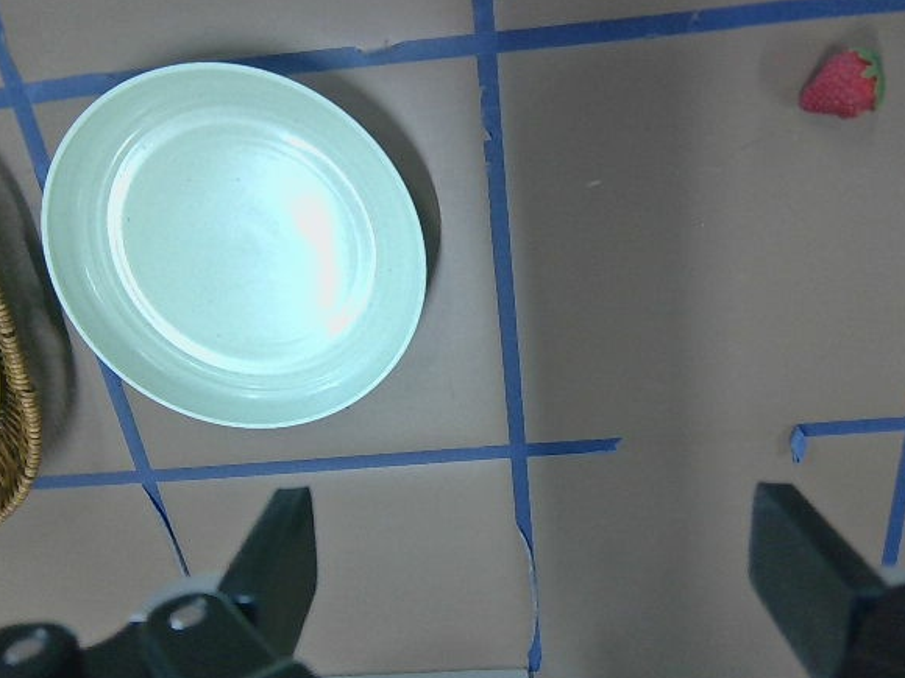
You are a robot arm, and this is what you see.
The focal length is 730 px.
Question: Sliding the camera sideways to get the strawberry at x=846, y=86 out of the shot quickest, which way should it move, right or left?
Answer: Left.

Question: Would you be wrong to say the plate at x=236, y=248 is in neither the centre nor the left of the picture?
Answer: Yes.

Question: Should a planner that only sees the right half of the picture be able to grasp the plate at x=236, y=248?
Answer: No.

